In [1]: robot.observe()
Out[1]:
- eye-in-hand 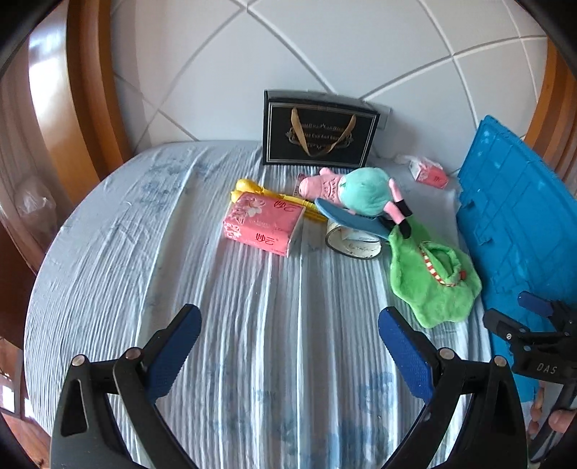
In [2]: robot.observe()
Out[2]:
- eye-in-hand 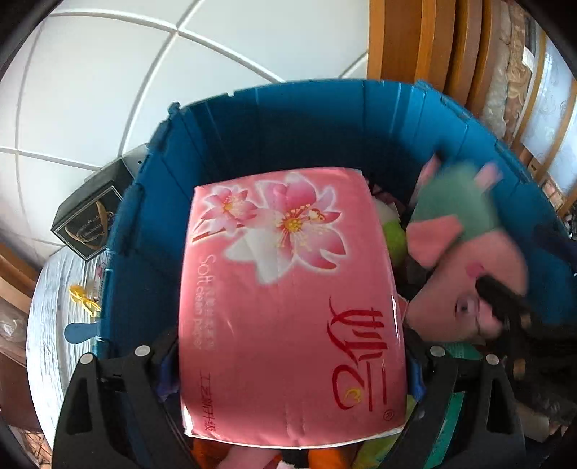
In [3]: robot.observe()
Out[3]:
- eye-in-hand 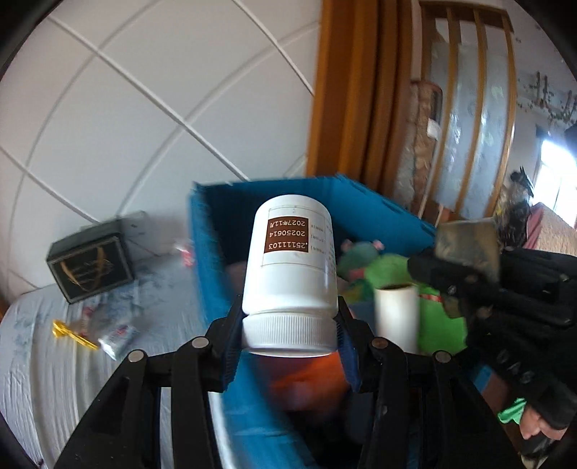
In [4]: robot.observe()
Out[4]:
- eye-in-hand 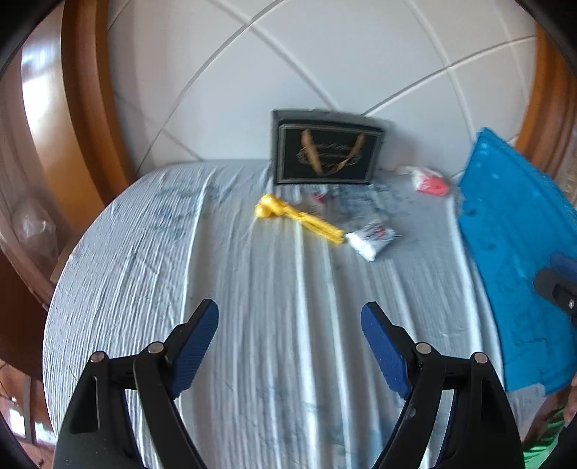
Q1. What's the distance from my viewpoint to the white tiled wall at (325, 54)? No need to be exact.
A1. I'd say 410 mm.

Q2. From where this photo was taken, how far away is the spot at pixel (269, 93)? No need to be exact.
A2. Roughly 497 mm.

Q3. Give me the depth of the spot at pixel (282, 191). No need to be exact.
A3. Maybe 528 mm.

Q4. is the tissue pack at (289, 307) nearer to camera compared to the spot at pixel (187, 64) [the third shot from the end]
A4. Yes

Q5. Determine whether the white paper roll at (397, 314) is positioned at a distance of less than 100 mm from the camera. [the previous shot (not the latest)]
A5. No

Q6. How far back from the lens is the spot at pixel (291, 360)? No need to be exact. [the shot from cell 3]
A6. Approximately 164 mm.

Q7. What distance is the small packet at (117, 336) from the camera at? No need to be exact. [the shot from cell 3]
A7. 376 mm or so.

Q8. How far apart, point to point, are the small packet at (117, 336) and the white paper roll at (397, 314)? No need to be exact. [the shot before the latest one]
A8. roughly 565 mm

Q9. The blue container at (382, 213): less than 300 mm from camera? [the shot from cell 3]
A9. No

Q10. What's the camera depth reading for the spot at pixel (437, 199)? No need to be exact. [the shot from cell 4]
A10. Roughly 577 mm from the viewpoint.

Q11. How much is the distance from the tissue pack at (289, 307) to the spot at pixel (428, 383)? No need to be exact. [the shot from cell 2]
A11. 58 mm or so.

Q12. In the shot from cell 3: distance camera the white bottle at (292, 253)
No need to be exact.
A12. It's about 101 mm away.

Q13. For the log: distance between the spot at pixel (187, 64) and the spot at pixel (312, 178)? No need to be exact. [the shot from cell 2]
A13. About 478 mm apart.

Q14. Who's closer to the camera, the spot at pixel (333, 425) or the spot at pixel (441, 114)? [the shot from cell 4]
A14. The spot at pixel (333, 425) is closest.

